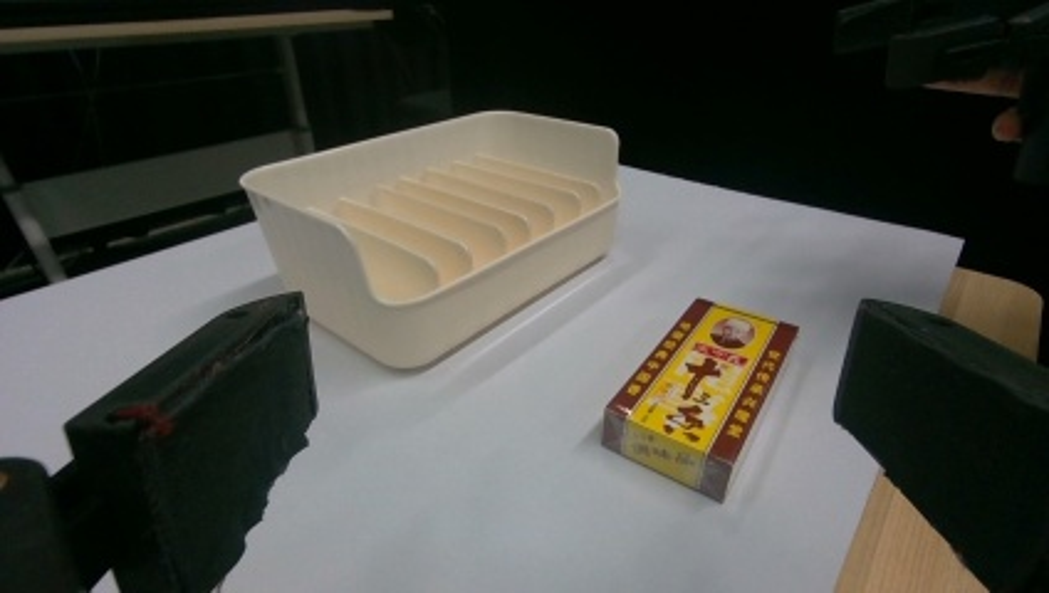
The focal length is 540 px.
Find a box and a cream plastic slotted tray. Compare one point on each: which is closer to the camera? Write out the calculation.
Box: pixel (684, 413), depth ≈ 23.8 cm
Cream plastic slotted tray: pixel (384, 255), depth ≈ 31.0 cm
Depths: 23.8 < 31.0
Answer: box
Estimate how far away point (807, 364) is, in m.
0.307
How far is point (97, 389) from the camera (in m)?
0.292
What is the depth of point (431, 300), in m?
0.276
